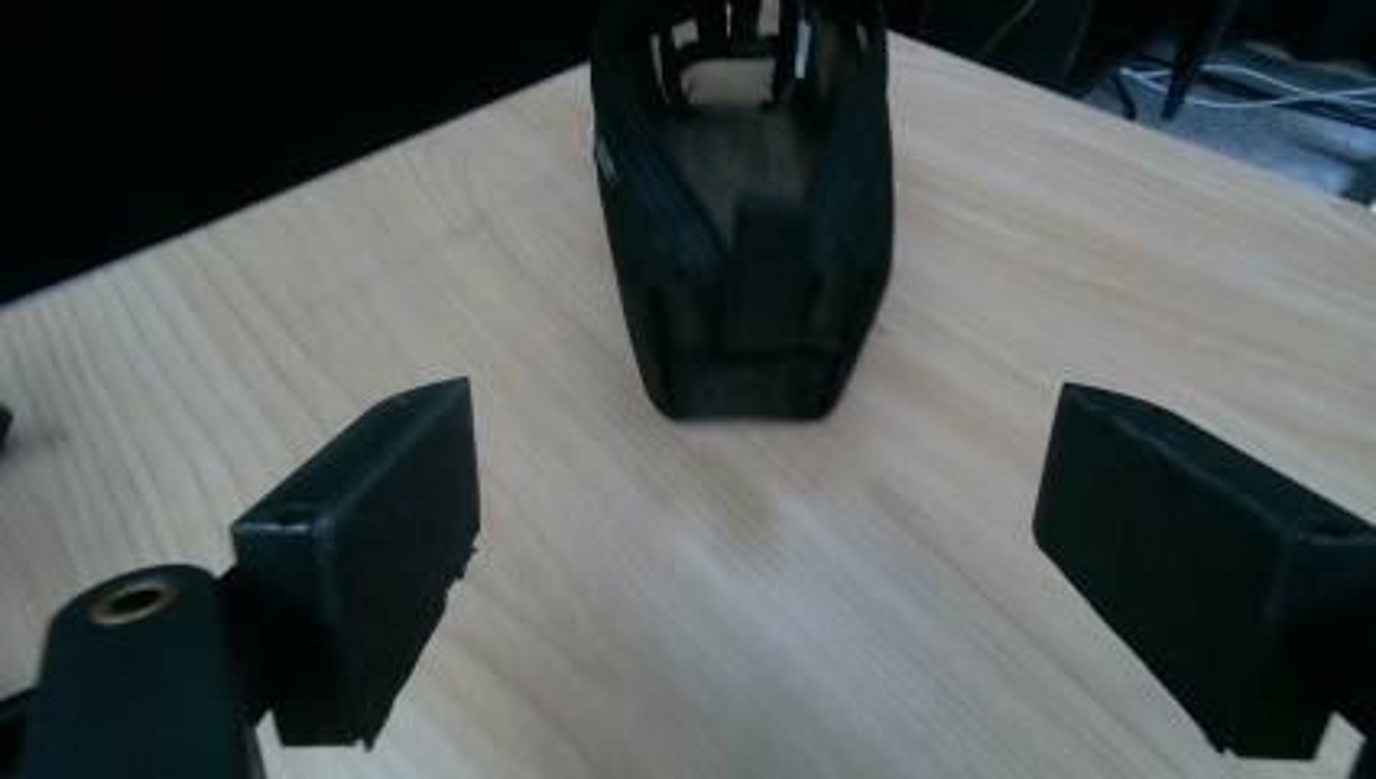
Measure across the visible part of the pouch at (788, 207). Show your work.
True size ≈ 8.0 cm
Edges: (604, 214), (892, 204)
Size in pixels = √((892 - 604)² + (214 - 204)²) = 288 px
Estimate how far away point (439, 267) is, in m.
0.269
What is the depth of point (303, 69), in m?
0.362
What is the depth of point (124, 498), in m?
0.205
